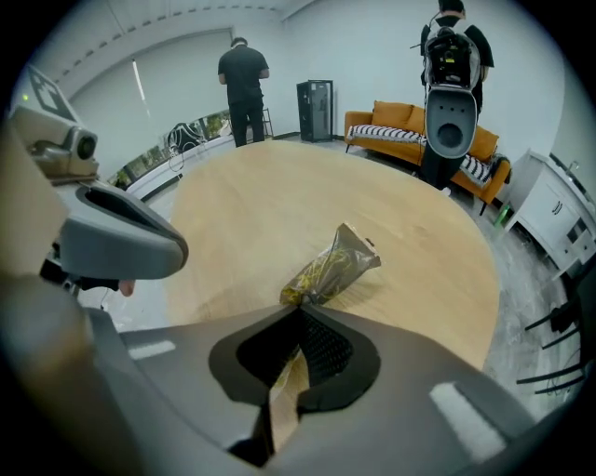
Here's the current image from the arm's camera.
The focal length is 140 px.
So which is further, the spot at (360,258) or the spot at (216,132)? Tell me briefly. The spot at (216,132), it's more distant.
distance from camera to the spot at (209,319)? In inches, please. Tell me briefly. 4.5 inches from the camera.
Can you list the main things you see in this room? Wooden table, shiny packet, sofa, white cabinet, dark cabinet, two people, grippers
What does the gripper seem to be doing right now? It seems to be picking up or putting down a shiny packet on the table.
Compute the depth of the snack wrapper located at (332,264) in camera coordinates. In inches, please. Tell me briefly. 4.6 inches or so.
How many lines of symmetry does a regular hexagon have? A regular hexagon has six lines of symmetry.
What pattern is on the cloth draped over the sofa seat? It has black and white stripes, a bit like a zebra's.
